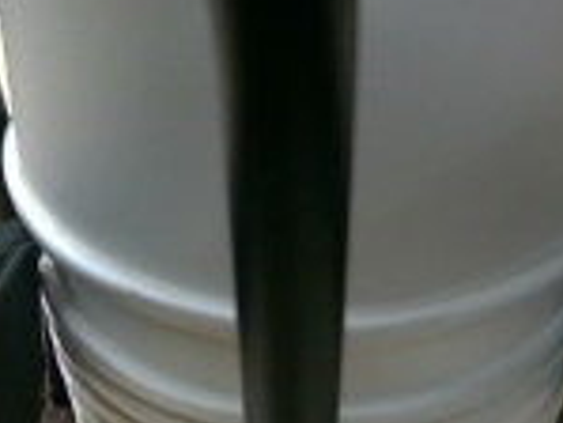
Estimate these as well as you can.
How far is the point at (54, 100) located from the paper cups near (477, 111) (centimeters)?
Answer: Around 3.4 cm, point to point.
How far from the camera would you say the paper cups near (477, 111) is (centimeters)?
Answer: Roughly 6.1 cm from the viewpoint.
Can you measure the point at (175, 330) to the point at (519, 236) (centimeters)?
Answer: Straight line: 3.0 cm.
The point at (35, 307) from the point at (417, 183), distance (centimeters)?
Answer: Looks like 4.7 cm.
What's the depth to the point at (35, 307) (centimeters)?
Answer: The camera is 8.9 cm from the point at (35, 307).
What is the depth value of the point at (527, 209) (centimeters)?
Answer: Somewhere near 6.9 cm.
